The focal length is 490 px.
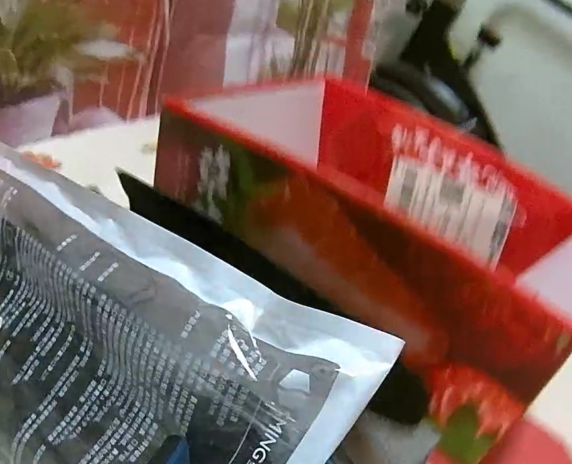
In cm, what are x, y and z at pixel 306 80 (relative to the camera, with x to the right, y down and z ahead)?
(2.2, -15.8, 49.8)

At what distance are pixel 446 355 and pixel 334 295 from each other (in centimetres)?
8.3

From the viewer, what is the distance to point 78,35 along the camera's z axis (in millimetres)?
523

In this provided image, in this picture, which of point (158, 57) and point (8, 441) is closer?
point (8, 441)

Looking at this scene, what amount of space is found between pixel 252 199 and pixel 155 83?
0.404 m

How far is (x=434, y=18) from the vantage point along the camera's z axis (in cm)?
101.0

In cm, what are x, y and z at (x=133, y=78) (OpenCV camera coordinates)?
(-20.0, -21.5, 62.7)

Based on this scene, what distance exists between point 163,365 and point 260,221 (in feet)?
0.675

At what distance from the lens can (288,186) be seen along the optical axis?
32.0cm

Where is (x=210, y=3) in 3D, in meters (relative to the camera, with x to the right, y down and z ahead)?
(-0.100, -0.334, 0.653)

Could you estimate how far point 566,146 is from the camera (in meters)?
1.134

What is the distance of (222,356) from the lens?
0.137 m

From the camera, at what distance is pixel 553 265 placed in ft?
1.329

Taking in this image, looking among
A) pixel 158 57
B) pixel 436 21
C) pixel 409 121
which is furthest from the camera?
pixel 436 21

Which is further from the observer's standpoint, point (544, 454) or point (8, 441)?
point (544, 454)

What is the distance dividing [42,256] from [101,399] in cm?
5.9

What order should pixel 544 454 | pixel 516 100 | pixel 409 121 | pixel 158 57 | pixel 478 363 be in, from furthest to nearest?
1. pixel 516 100
2. pixel 158 57
3. pixel 409 121
4. pixel 544 454
5. pixel 478 363

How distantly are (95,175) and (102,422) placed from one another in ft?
1.315

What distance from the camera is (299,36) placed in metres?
0.831

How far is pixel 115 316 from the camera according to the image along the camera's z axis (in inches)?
5.93

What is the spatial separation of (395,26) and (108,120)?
0.740 meters

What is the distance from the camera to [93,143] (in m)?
0.568

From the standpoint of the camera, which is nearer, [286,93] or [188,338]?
[188,338]
